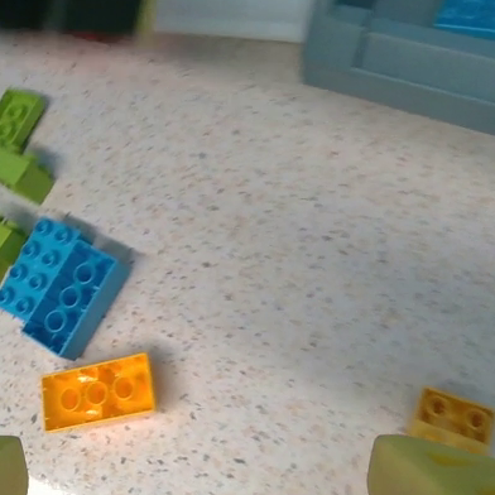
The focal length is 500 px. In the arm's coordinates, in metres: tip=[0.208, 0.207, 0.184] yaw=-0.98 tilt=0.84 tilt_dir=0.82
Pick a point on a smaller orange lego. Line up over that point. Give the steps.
Smaller orange lego: pixel (453, 417)
Spot straight below the gripper: (280, 457)
Error right in the picture ≈ 0.081 m
Error up in the picture ≈ 0.017 m
Picture right, in the arm's axes = (cos(yaw), sin(yaw)) = (cos(-0.98), sin(-0.98)) = (0.557, -0.830)
Picture up, in the arm's axes = (-sin(yaw), cos(yaw)) = (0.830, 0.557)
Move = error right × picture right + error up × picture up = 0.081 × (0.557, -0.830) + 0.017 × (0.830, 0.557) = (0.059, -0.058) m
Target = tip + move = (0.208, 0.207) + (0.059, -0.058) = (0.267, 0.149) m
Distance to move = √(0.059² + (-0.058)²) = 0.083 m
Lined up to begin with (within 0.02 m)? 0.083 ≥ 0.02, so no
